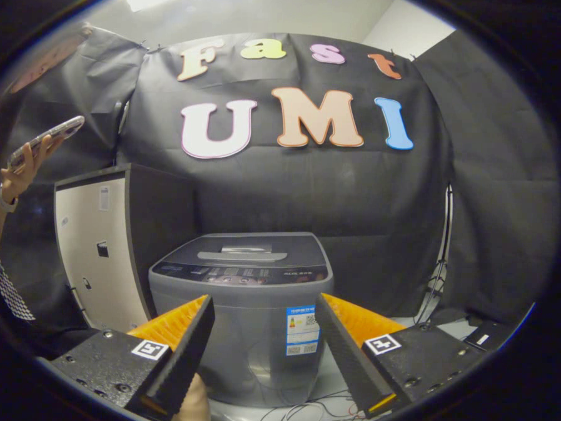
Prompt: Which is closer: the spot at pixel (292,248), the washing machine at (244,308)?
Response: the washing machine at (244,308)

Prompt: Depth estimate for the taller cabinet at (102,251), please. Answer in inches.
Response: 12 inches

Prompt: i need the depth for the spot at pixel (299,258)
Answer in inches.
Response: 17 inches

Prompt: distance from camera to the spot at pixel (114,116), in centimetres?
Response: 59 centimetres

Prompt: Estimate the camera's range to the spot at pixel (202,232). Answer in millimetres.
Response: 693 millimetres

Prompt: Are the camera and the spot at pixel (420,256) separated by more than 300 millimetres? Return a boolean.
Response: true

